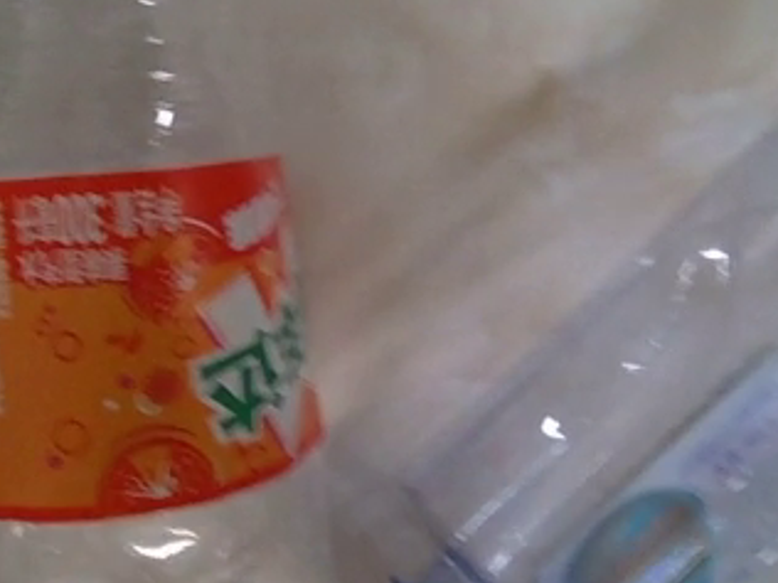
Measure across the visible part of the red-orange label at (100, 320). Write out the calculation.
True span ~ 3.9 cm
Opposite edges: (77, 178), (131, 511)
Apparent span = sqrt((131 - 77)**2 + (511 - 178)**2) = 337 px
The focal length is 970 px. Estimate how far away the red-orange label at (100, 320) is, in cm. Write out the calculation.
Distance = focal length * true span / apparent span = 970 * 3.9 / 337 = 11.2 cm
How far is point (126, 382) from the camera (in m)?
0.11
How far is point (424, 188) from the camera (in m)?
0.17
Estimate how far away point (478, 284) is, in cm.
17.5
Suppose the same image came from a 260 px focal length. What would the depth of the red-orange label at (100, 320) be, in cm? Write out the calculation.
Distance = focal length * true span / apparent span = 260 * 3.9 / 337 = 3.0 cm
